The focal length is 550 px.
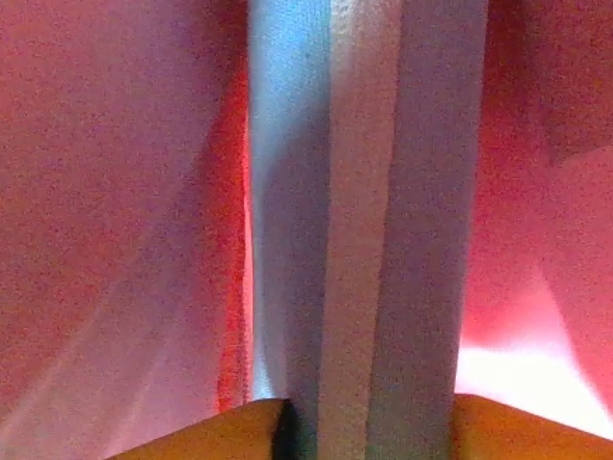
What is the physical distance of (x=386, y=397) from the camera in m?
0.077

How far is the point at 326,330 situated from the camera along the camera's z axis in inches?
3.07

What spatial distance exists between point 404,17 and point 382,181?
0.021 m

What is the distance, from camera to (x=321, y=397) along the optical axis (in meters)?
0.079

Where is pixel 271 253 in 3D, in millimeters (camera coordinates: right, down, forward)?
(-5, 4, 87)

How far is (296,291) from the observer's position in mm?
82

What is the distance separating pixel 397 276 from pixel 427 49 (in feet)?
0.101

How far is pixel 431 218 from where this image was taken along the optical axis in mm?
75

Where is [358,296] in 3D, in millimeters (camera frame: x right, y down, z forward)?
(7, 9, 76)

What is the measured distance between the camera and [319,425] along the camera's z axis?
80 millimetres

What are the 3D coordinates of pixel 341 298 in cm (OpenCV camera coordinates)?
(0.5, 0.9, 7.6)

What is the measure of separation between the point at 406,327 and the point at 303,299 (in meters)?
0.015

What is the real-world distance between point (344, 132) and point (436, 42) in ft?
0.056

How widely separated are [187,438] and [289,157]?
4.1 cm

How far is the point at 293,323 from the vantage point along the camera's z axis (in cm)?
8.3

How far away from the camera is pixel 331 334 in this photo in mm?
78

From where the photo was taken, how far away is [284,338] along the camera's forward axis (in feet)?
0.283
